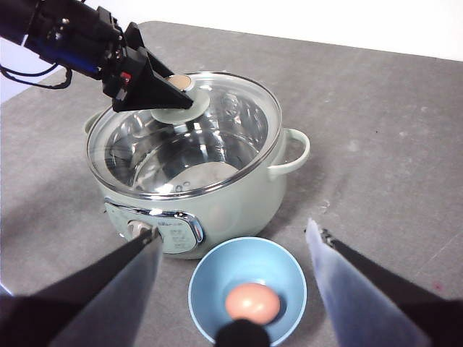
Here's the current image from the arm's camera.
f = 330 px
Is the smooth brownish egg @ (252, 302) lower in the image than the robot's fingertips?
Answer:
Yes.
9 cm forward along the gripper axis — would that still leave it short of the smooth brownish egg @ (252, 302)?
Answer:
Yes
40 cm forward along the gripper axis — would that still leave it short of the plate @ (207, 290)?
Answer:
No
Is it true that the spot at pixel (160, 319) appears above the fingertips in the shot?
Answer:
No.
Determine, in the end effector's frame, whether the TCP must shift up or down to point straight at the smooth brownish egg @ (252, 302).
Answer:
Shift down.
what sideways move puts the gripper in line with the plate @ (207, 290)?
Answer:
Just about 32 mm to the left.
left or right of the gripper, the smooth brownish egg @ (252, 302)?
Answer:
It's right for the smooth brownish egg @ (252, 302).
